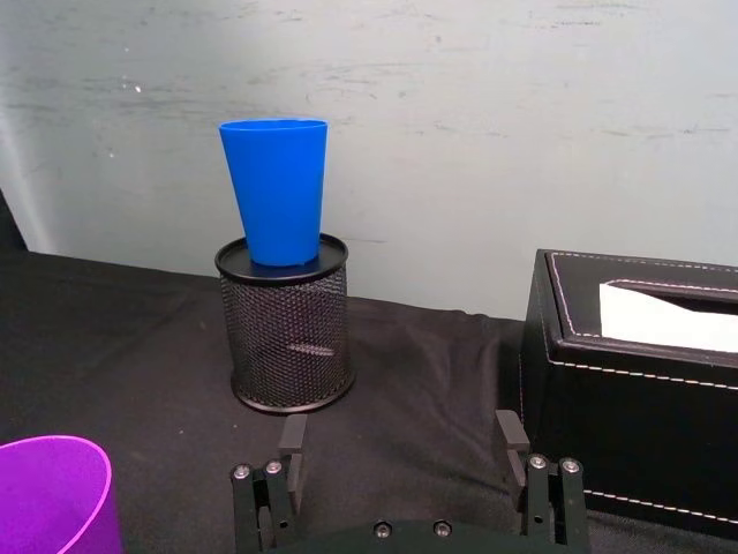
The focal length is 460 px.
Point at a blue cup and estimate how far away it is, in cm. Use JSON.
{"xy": [275, 156], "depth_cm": 24.0}
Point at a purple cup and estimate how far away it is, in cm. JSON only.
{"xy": [58, 499], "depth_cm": 16.5}
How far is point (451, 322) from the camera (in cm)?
39.9
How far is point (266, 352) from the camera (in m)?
0.276
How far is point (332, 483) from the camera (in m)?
0.242
